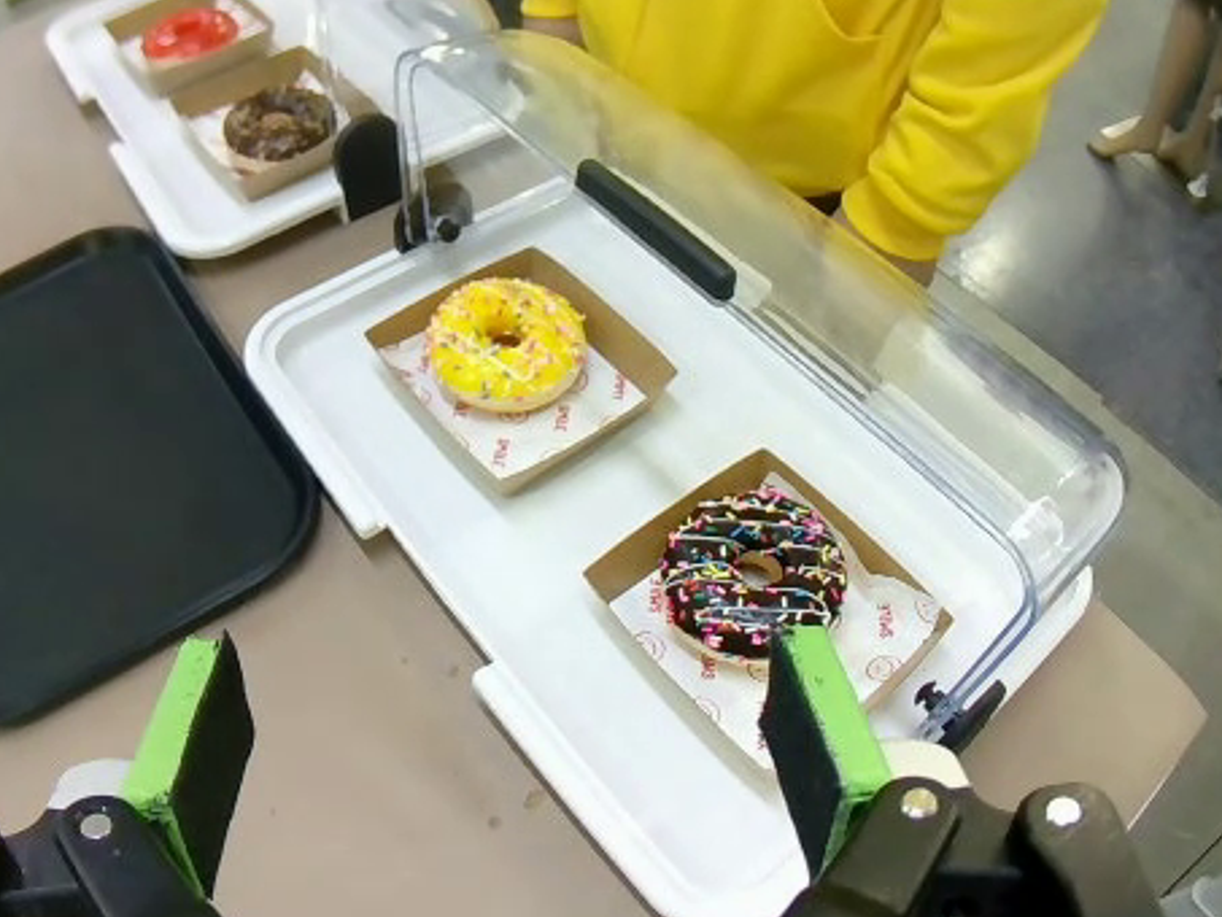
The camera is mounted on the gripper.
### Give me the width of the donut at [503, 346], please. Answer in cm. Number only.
9.5

